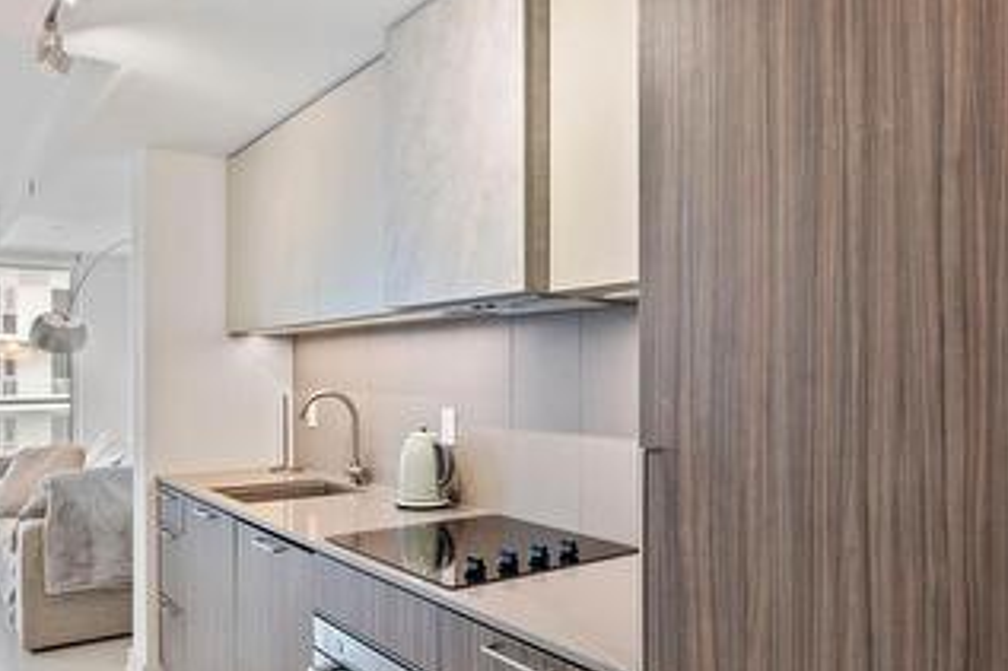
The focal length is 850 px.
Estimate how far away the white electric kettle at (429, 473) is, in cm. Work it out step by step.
Edges: (424, 427), (424, 509)
Real size ≈ 25.8 cm
Size in the image = 509 − 427 = 82 px
Depth = focal length × real size / size in the image = 850 × 25.8 / 82 = 267.4 cm
